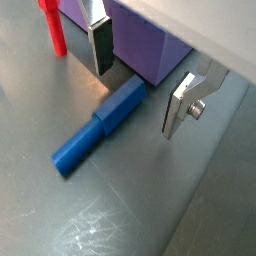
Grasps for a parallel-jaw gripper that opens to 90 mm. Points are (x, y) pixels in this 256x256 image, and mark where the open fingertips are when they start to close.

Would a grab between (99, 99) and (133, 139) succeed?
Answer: Yes

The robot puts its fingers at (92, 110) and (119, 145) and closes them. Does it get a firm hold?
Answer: Yes

